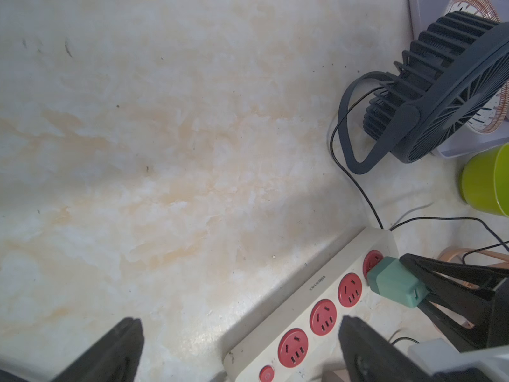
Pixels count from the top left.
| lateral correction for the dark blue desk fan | right |
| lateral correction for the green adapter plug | right |
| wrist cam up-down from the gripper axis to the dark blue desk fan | up by 8.0 cm |
